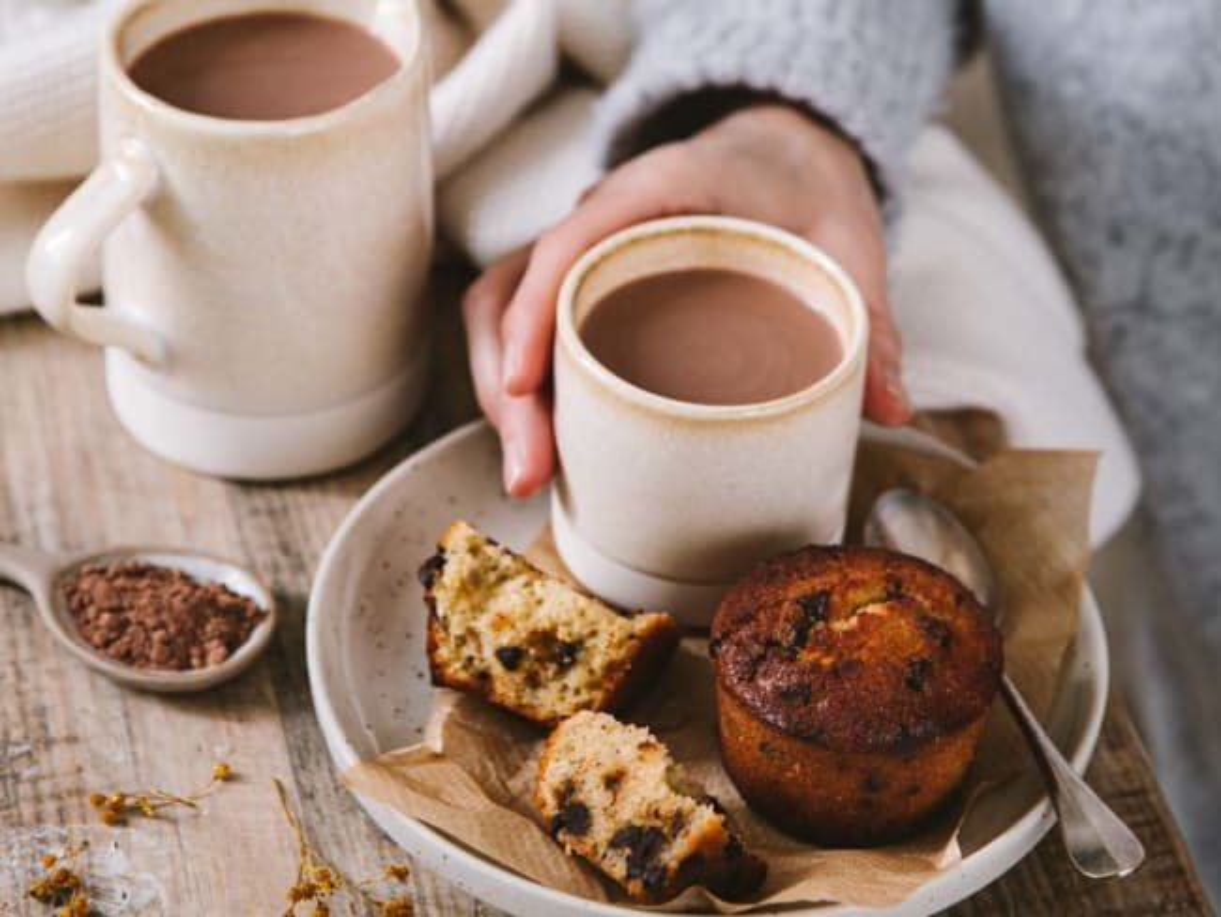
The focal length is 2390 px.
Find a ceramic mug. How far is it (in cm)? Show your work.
Pixel: (697, 457)
Edges: (652, 607), (757, 224)
Size in pixels = sqrt((757 - 652)^2 + (607 - 224)^2) = 397 px
Physical size ≈ 10.2 cm
Depth = focal length * physical size / size in pixels = 2390 * 10.2 / 397 = 61.4 cm
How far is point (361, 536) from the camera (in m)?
0.657
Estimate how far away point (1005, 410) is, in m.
0.756
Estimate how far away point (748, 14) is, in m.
0.738
